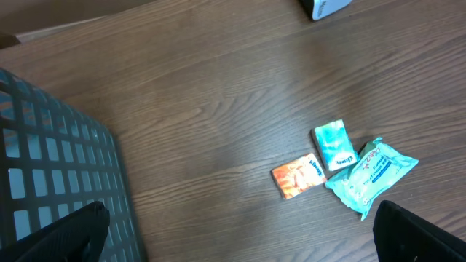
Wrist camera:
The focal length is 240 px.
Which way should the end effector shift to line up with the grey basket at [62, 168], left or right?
Should be left.
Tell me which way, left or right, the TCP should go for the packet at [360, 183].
Right, no doubt.
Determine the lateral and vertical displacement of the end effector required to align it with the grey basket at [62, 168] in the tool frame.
Move the gripper 0.186 metres left and 0.075 metres down.
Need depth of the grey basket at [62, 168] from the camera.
About 0.254 metres from the camera.
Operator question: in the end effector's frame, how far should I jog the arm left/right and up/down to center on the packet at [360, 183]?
The sideways and vertical offset from the gripper's axis to the packet at [360, 183] is 0.198 metres right and 0.162 metres down.
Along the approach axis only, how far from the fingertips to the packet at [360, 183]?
It's 0.225 metres.
